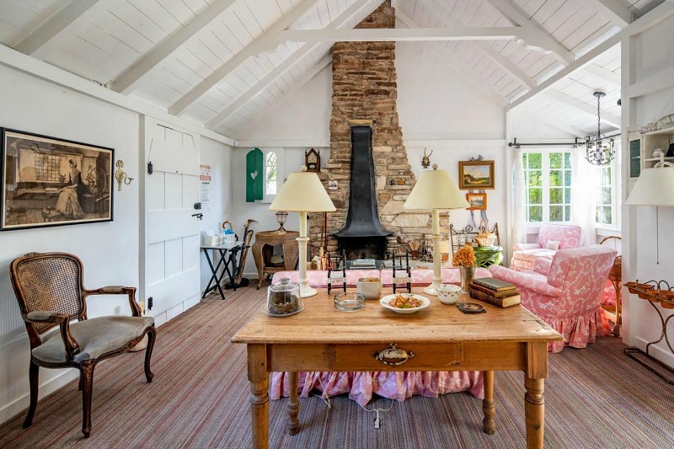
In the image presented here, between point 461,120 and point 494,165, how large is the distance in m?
0.97

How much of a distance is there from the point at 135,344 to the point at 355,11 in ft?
15.3

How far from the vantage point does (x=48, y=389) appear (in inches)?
89.0

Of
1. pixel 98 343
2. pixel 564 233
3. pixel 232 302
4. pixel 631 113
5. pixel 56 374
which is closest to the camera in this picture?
pixel 98 343

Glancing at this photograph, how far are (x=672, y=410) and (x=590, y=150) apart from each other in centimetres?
450

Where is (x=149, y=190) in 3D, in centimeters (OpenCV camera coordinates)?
(-194, -35, 336)

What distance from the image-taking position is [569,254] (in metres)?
2.72

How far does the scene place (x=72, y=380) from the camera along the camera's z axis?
2.46 m

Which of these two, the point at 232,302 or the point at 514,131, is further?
the point at 514,131

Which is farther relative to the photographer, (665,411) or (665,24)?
(665,24)

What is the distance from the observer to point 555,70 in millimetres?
4199

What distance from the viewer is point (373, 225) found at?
518 centimetres

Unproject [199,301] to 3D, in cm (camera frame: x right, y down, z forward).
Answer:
(-184, 102, 433)

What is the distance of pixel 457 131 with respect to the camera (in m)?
5.62

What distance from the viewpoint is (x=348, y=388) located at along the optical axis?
7.20 ft

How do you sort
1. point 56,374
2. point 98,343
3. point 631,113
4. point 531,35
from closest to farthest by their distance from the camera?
point 98,343 < point 56,374 < point 631,113 < point 531,35

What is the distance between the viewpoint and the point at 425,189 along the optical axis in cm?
173

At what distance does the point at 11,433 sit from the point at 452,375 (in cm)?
268

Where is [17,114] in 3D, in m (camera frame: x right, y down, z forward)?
(-2.04, -0.70, 2.07)

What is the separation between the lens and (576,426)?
1.88 meters

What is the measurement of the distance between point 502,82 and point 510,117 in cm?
69

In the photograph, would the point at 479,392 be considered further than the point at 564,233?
No

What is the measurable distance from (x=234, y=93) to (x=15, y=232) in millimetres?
2975
